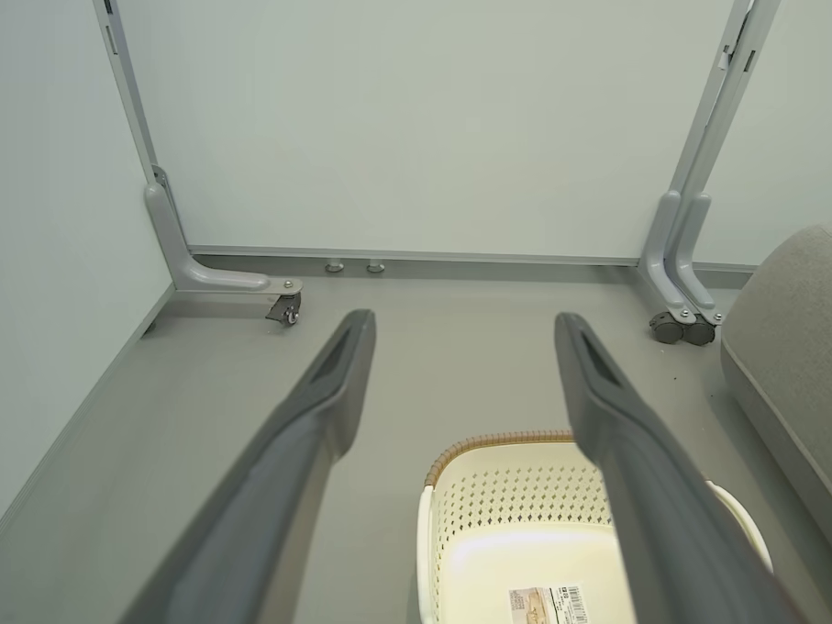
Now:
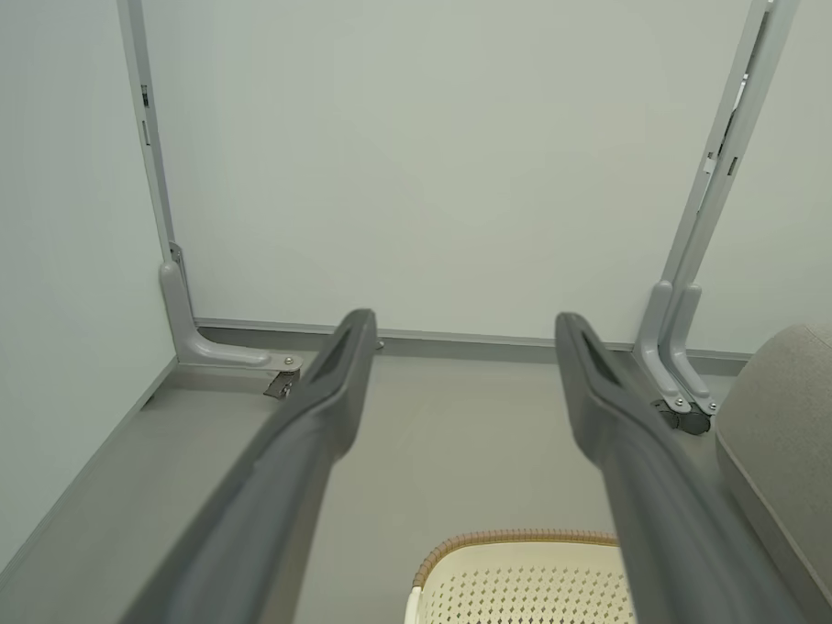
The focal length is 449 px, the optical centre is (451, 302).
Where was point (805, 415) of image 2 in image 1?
[817, 315]
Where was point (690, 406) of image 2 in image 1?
[695, 317]
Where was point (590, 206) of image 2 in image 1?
[596, 109]
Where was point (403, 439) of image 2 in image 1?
[408, 357]
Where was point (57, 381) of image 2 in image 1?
[50, 305]
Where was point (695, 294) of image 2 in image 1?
[704, 203]
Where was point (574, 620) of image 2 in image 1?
[581, 516]
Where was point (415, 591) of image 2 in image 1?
[427, 490]
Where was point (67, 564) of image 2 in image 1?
[86, 485]
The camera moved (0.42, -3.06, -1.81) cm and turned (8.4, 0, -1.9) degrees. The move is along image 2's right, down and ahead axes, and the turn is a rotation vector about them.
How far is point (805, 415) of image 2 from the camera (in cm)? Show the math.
In image 1: (817, 315)
Lens distortion: too large to triangulate
Estimated depth ~ 54.4 cm
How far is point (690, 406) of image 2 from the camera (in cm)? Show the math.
In image 1: (695, 317)
Lens distortion: small
With the camera's turn undone = (695, 317) rotated by (-8.4, 0, 1.9) degrees = (697, 392)
Disparity in y = 392 - 406 = -14 px
Pixels from centre = 392 - 302 = 90 px
Depth = (focal length * move down - pixels from centre * move ahead) / disparity = (449 * (-3.06) - 90 * (-1.81)) / (-14) = (-1373.94 - (-162.9)) / (-14) = -1211.04 / (-14) = 86.5 cm
